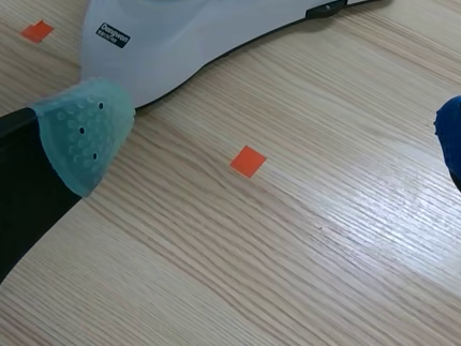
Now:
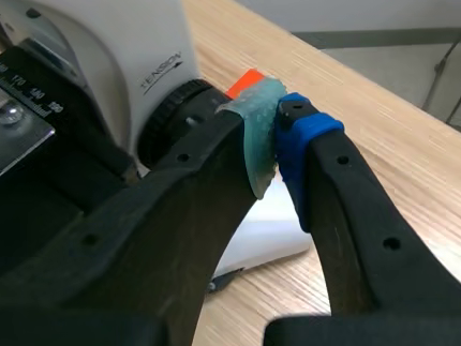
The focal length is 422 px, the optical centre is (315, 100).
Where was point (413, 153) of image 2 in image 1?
out of view
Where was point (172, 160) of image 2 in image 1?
on the gripper
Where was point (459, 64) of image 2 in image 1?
out of view
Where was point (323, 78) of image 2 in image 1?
out of view
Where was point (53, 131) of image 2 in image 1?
out of view
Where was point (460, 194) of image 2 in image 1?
out of view
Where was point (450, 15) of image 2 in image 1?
out of view
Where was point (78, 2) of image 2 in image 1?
out of view
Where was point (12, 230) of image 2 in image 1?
out of view
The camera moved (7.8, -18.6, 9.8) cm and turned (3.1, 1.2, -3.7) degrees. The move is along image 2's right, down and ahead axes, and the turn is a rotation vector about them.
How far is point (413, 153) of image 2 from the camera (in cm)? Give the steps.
Match in image 1: out of view, so can't triangulate
Estimated depth ≈ 39.3 cm
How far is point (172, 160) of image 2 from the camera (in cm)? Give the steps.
Match in image 1: it moves with the camera, so can't triangulate
Estimated depth ≈ 8.8 cm
